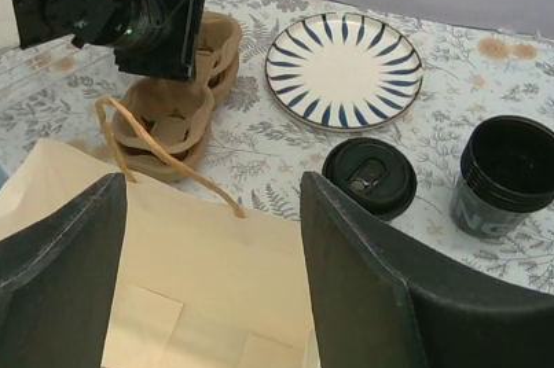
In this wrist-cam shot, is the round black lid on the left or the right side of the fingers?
right
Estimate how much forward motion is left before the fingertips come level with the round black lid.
20.5 cm
